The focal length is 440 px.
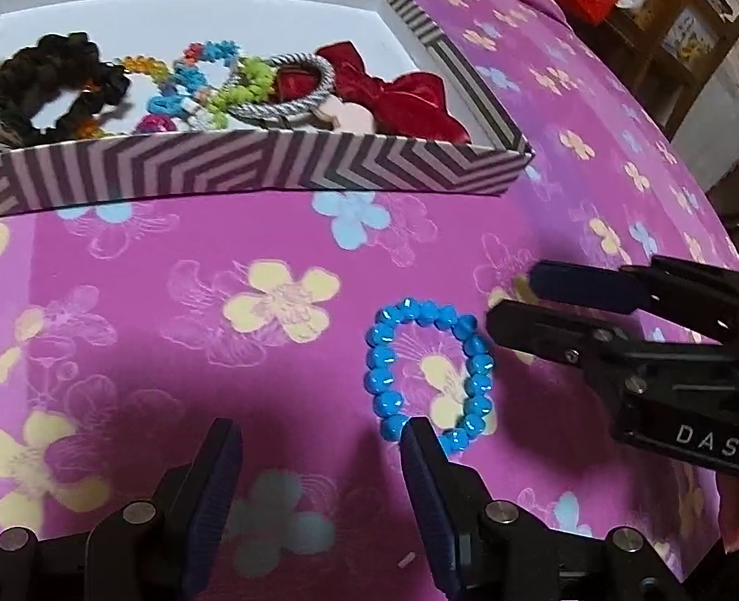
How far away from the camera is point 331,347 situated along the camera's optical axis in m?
0.161

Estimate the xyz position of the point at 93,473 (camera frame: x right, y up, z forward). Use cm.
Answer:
(-8.5, -5.4, 10.9)

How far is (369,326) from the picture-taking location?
172 millimetres

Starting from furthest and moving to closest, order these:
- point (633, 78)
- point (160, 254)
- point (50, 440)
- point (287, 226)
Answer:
point (633, 78)
point (287, 226)
point (160, 254)
point (50, 440)

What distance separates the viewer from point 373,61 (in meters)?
0.277

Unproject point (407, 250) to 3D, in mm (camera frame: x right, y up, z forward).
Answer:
(18, 23, 199)

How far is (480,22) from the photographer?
42.6 centimetres

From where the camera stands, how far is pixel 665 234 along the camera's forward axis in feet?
1.096

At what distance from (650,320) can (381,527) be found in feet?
0.752

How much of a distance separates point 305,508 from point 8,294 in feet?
0.438

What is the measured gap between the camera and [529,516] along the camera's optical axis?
71 mm

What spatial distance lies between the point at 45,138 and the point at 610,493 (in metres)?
0.310

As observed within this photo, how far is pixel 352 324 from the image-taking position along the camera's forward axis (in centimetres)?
16.9

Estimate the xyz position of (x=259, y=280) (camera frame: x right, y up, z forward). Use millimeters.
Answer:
(-42, 8, 164)

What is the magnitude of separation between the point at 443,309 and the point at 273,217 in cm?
8.2

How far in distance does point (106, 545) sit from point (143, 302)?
0.330 ft

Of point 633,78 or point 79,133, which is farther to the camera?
point 633,78

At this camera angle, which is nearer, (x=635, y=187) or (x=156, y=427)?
(x=156, y=427)

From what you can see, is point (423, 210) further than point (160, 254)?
Yes

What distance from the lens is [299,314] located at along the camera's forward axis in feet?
0.536

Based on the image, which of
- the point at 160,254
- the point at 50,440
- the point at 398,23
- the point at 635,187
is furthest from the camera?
the point at 635,187

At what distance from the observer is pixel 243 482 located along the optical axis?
12.7cm

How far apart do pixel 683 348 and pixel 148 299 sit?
0.185 metres
